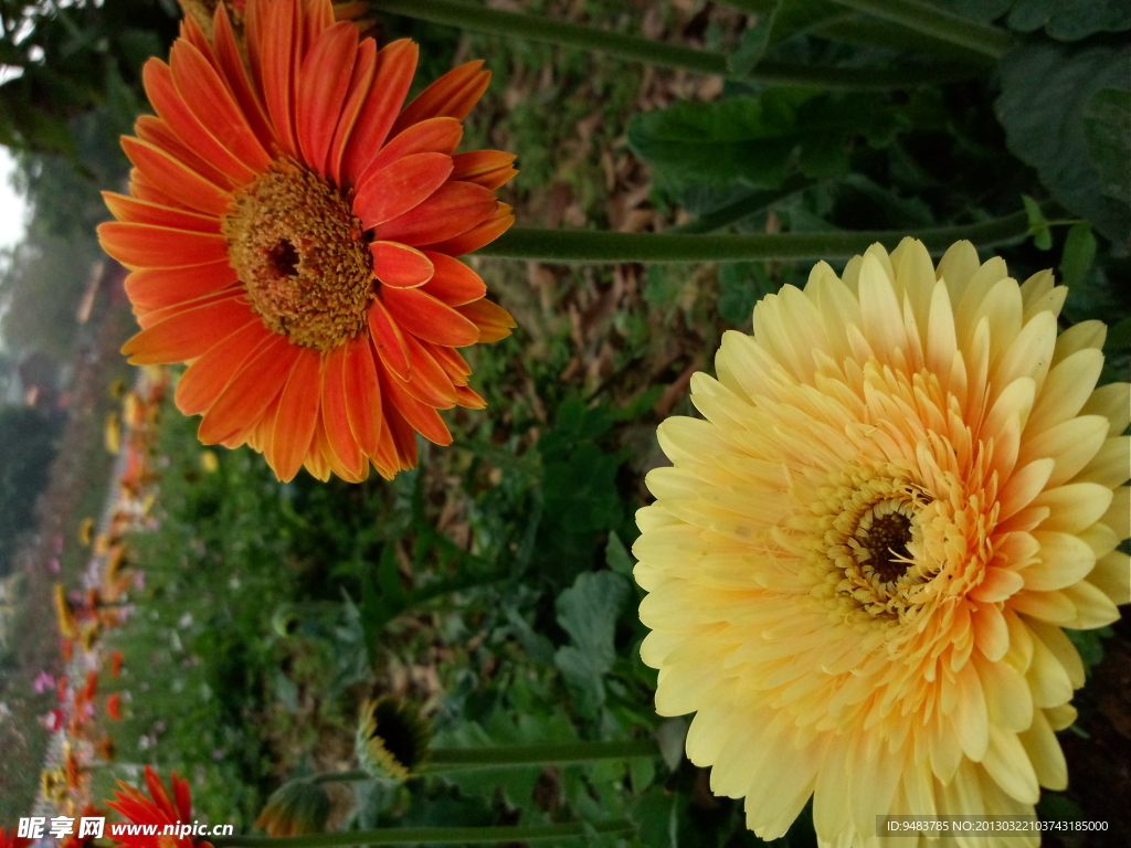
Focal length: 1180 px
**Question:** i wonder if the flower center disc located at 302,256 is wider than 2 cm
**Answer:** Yes

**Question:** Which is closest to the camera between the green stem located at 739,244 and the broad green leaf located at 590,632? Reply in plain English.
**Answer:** The green stem is in front.

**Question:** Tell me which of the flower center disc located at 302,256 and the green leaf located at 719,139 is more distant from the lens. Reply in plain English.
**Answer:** The green leaf is the farther one.

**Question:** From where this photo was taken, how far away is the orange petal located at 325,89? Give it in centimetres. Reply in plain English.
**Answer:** It's 21.8 cm away.

